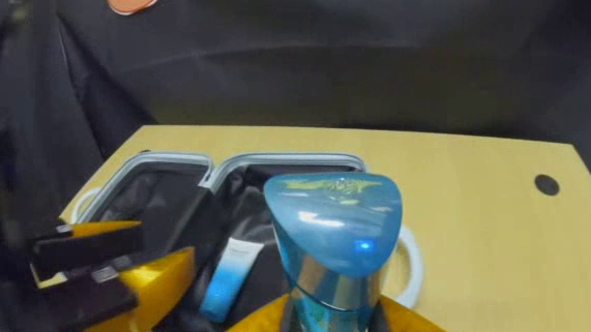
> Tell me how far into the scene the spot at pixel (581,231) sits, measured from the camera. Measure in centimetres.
approximately 37.5 centimetres
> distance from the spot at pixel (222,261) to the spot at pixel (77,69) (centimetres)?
approximately 84.1 centimetres
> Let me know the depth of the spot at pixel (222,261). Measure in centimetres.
approximately 38.4 centimetres
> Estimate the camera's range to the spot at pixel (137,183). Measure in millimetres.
approximately 579 millimetres
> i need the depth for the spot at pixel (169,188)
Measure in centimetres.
approximately 53.9 centimetres
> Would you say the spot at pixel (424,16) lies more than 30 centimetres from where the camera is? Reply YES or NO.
YES
